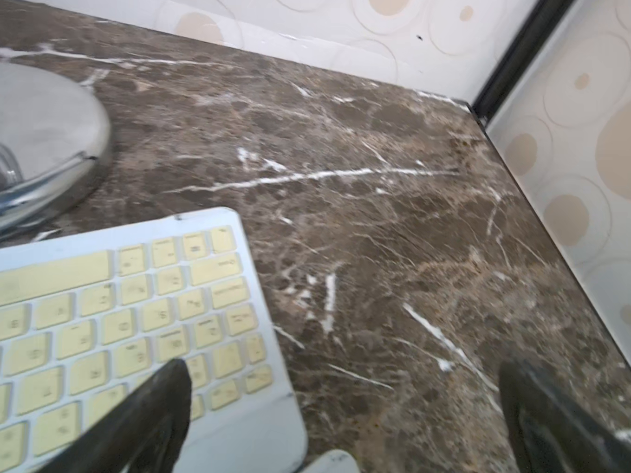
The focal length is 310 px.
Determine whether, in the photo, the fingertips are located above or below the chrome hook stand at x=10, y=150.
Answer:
below
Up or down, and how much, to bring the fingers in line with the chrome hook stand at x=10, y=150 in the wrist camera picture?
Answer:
up: 0.028 m
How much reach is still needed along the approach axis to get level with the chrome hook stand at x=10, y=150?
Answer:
approx. 0.111 m
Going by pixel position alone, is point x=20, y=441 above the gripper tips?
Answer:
no
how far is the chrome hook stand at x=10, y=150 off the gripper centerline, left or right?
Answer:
left: 0.199 m
